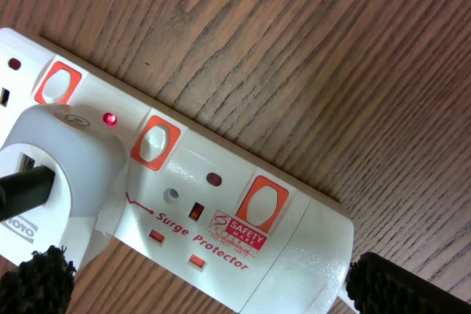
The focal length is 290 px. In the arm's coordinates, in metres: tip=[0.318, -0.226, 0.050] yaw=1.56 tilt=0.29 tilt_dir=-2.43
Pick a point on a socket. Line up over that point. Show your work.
Socket: pixel (203, 206)
Going straight down, the gripper lands at: (231, 225)
Gap right in the image ≈ -0.013 m
Gap up in the image ≈ 0.007 m
Image right, in the arm's axes = (cos(yaw), sin(yaw)) = (cos(1.56), sin(1.56)) = (0.011, 1.000)
Image up, in the arm's axes = (-sin(yaw), cos(yaw)) = (-1.000, 0.011)
Move = gap right × image right + gap up × image up = -0.013 × (0.011, 1.000) + 0.007 × (-1.000, 0.011) = (-0.007, -0.013) m
Target = tip + move = (0.318, -0.226) + (-0.007, -0.013) = (0.311, -0.239) m
Distance to move = √((-0.007)² + (-0.013)²) = 0.015 m
Lined up before moving (within 0.02 m)? 0.015 < 0.02, so yes
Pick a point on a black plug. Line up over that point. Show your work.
Black plug: pixel (15, 191)
Going straight down, the gripper lands at: (231, 225)
Gap right in the image ≈ -0.060 m
Gap up in the image ≈ 0.025 m
Image right, in the arm's axes = (cos(yaw), sin(yaw)) = (cos(1.56), sin(1.56)) = (0.011, 1.000)
Image up, in the arm's axes = (-sin(yaw), cos(yaw)) = (-1.000, 0.011)
Move = gap right × image right + gap up × image up = -0.060 × (0.011, 1.000) + 0.025 × (-1.000, 0.011) = (-0.026, -0.060) m
Target = tip + move = (0.318, -0.226) + (-0.026, -0.060) = (0.292, -0.286) m
Distance to move = √((-0.026)² + (-0.060)²) = 0.065 m
Lined up before moving (within 0.02 m)? 0.065 ≥ 0.02, so no
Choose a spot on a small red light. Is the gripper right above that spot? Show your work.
Small red light: pixel (110, 118)
Going straight down, the gripper lands at: (231, 225)
Gap right in the image ≈ -0.056 m
Gap up in the image ≈ 0.044 m
Image right, in the arm's axes = (cos(yaw), sin(yaw)) = (cos(1.56), sin(1.56)) = (0.011, 1.000)
Image up, in the arm's axes = (-sin(yaw), cos(yaw)) = (-1.000, 0.011)
Move = gap right × image right + gap up × image up = -0.056 × (0.011, 1.000) + 0.044 × (-1.000, 0.011) = (-0.045, -0.056) m
Target = tip + move = (0.318, -0.226) + (-0.045, -0.056) = (0.273, -0.282) m
Distance to move = √((-0.045)² + (-0.056)²) = 0.072 m
Lined up (within 0.02 m)? 0.072 ≥ 0.02, so no
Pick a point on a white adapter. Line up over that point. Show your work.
White adapter: pixel (60, 180)
Going straight down, the gripper lands at: (231, 225)
Gap right in the image ≈ -0.056 m
Gap up in the image ≈ 0.025 m
Image right, in the arm's axes = (cos(yaw), sin(yaw)) = (cos(1.56), sin(1.56)) = (0.011, 1.000)
Image up, in the arm's axes = (-sin(yaw), cos(yaw)) = (-1.000, 0.011)
Move = gap right × image right + gap up × image up = -0.056 × (0.011, 1.000) + 0.025 × (-1.000, 0.011) = (-0.026, -0.056) m
Target = tip + move = (0.318, -0.226) + (-0.026, -0.056) = (0.292, -0.282) m
Distance to move = √((-0.026)² + (-0.056)²) = 0.062 m
Lined up before moving (within 0.02 m)? 0.062 ≥ 0.02, so no
